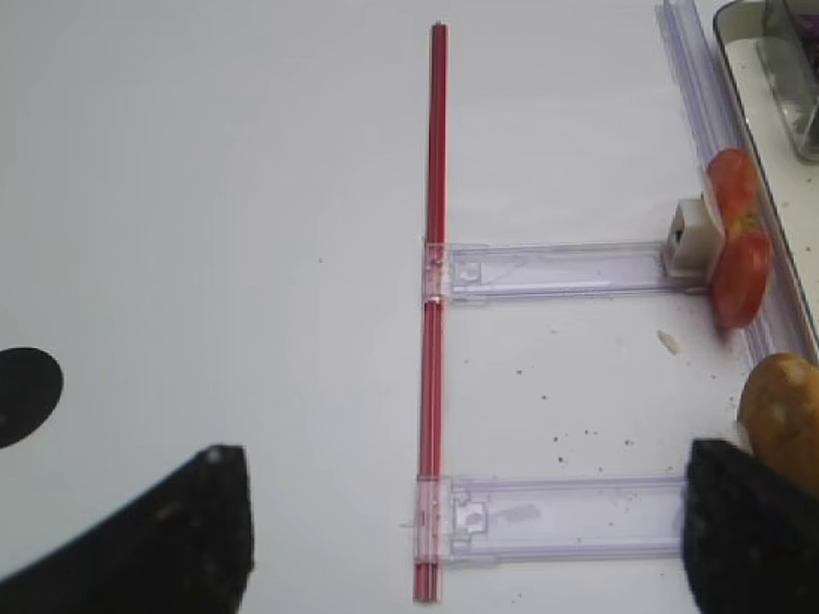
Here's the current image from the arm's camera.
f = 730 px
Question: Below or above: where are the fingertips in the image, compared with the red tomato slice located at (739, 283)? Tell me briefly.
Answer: The fingertips appear below the red tomato slice located at (739, 283) in the image.

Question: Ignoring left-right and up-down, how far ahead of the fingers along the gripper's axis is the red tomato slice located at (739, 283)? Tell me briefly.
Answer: 225 millimetres more.

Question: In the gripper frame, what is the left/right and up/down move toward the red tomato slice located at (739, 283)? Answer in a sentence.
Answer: It's 131 millimetres right and 38 millimetres down in the gripper's frame.

